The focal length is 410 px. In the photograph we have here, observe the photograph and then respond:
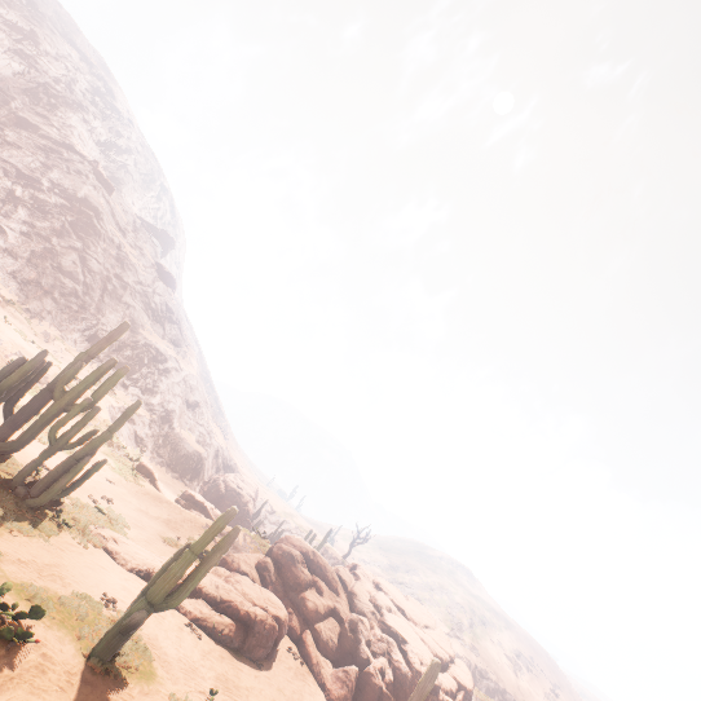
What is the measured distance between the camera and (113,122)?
71680 mm

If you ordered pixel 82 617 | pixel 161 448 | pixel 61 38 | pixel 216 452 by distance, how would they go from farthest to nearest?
pixel 61 38, pixel 216 452, pixel 161 448, pixel 82 617

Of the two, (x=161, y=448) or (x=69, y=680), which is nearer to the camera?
(x=69, y=680)

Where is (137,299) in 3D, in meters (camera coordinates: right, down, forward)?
(-25.39, -6.06, 50.53)

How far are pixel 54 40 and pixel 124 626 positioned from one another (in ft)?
290

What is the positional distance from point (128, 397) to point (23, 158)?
96.8 ft

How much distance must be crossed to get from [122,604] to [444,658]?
16.2m

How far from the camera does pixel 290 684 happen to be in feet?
46.1

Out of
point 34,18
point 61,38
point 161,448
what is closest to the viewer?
point 161,448

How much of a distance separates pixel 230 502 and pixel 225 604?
29.3m

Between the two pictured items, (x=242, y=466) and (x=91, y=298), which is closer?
(x=91, y=298)

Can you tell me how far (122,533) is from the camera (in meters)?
15.4

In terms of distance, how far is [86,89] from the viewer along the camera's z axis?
226ft

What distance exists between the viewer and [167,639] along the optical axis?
35.4 ft

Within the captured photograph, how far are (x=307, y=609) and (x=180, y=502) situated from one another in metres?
16.8

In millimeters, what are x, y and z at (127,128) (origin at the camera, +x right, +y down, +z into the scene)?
(-38933, -38735, 74275)

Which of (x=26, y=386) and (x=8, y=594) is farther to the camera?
(x=26, y=386)

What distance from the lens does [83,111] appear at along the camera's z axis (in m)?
66.0

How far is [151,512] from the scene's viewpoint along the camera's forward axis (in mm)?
20747

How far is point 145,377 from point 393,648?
36253mm

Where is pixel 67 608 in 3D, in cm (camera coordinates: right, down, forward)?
(-582, 533, 870)

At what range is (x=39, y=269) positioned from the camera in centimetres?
3905

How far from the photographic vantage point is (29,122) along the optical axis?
54218 millimetres
